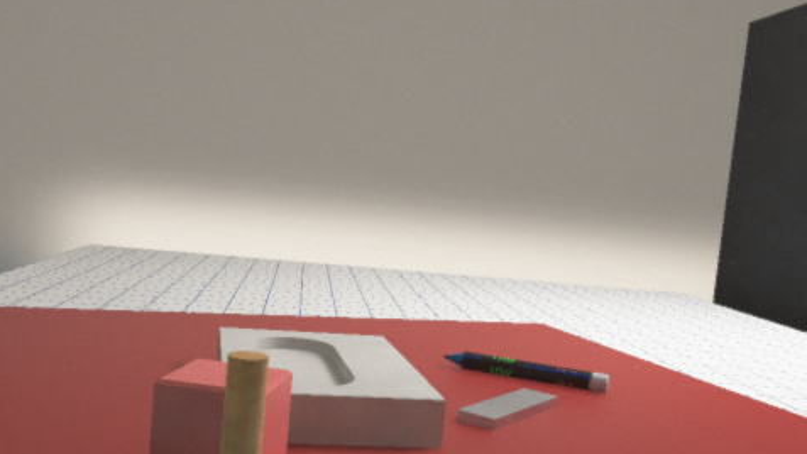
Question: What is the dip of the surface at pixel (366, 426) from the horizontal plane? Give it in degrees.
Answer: 90

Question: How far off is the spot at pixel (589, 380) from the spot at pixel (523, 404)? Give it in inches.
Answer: 3

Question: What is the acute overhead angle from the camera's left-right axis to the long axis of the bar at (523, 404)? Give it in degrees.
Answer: 56

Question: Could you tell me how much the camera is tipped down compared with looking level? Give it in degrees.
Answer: 3

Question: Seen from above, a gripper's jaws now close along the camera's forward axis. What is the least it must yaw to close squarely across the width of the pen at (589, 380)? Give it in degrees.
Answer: 20

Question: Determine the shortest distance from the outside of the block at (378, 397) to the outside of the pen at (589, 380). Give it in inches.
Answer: 2

